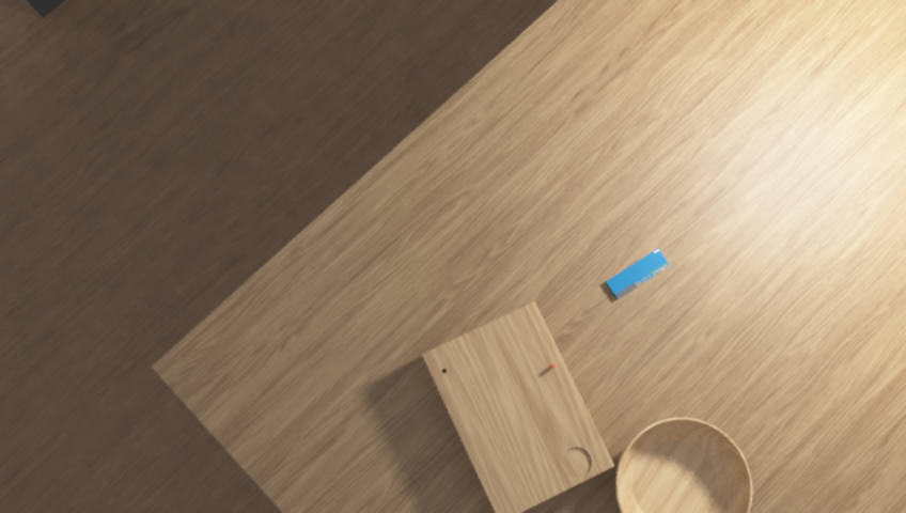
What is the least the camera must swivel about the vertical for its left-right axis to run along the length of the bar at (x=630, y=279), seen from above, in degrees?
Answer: 32 degrees.
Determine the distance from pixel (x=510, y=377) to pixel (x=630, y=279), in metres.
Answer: 0.21m.
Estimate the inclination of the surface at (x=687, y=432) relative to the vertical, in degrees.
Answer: 49 degrees.
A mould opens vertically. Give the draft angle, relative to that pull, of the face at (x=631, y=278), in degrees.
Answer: 90 degrees.
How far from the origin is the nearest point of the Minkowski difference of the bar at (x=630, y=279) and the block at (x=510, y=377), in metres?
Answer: 0.10m.
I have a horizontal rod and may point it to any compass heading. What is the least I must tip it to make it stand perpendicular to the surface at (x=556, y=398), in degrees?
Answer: 90 degrees.
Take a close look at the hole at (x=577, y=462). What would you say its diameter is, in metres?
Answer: 0.04m.
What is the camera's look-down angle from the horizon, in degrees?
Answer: 80 degrees.
